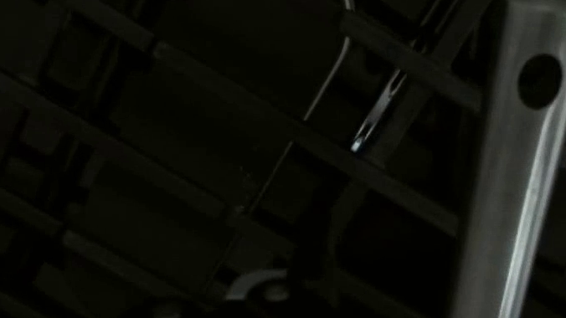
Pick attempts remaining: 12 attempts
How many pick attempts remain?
There are 12 attempts remaining.
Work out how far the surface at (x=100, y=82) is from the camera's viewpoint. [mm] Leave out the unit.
343
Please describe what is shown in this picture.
The picture shows a very dark scene with a lattice of dark diagonal bars, a thin pale line, a narrow shiny strip, a pale curved object at the bottom and a shiny metal piece on the right.
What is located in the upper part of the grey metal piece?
There is a dark, round hole in the upper part of the grey metal piece.
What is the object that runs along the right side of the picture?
A shiny grey metal bar
